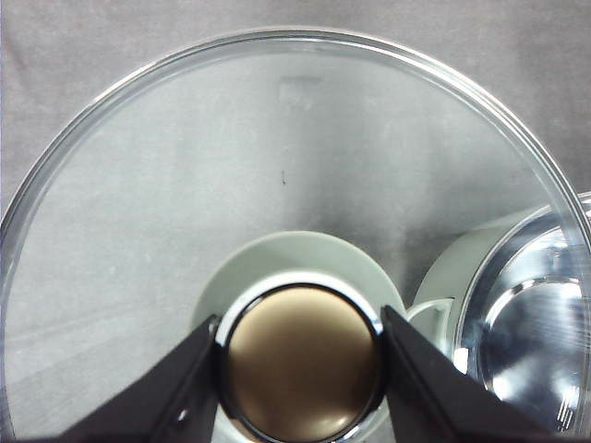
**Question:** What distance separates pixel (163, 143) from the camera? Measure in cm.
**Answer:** 45.0

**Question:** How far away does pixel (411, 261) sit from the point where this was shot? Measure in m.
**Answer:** 0.418

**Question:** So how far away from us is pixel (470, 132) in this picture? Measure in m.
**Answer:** 0.445

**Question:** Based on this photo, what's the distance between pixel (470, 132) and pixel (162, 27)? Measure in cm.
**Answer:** 36.2

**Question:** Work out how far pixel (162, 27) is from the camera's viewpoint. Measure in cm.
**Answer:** 48.0

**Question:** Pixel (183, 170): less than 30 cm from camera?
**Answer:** no

